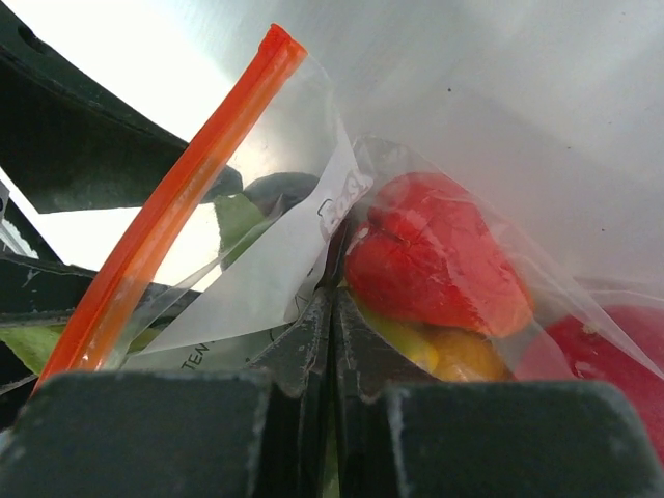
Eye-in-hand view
Of the spot at pixel (x=555, y=159) and the spot at pixel (x=163, y=321), which one is farther from the camera? Reply in plain English.
It would be the spot at pixel (x=555, y=159).
Distance from camera: which is greater, the spot at pixel (x=256, y=423) or the spot at pixel (x=391, y=314)? Reply in plain English.
The spot at pixel (x=391, y=314).
Find the depth of the spot at pixel (x=222, y=431). Reply in plain English.
Its depth is about 33 mm.
Find the distance between the spot at pixel (x=585, y=99) and the camera. Reply in plain English.
Looks like 145 mm.
how far away is the spot at pixel (x=73, y=130) from the camera in this shot
Reply in plain English.
The depth is 127 mm.
So how far is the spot at pixel (x=73, y=130) from the spot at pixel (x=222, y=431)? Reply in plain English.
~131 mm
What distance is there between the spot at pixel (x=585, y=99) and the spot at pixel (x=256, y=423)? Reply in plain English.
approx 163 mm
